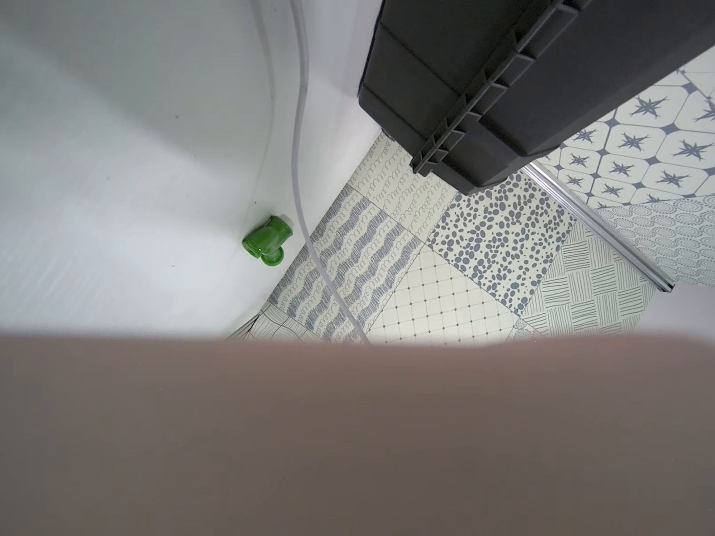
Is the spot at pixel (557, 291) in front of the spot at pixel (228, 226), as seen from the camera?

No

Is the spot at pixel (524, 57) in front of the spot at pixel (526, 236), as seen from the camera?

Yes

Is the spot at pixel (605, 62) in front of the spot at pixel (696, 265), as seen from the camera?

Yes

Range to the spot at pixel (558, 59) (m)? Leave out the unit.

0.174

